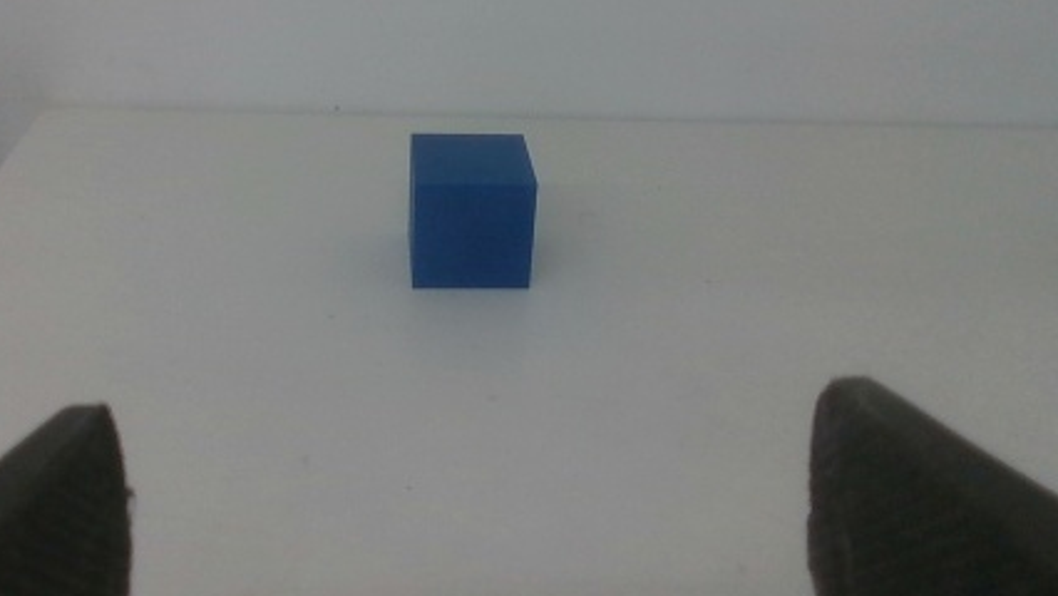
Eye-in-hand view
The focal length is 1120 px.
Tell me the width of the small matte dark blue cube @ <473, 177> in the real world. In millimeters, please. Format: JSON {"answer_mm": 52}
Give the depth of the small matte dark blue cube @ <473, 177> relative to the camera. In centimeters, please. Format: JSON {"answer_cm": 47.1}
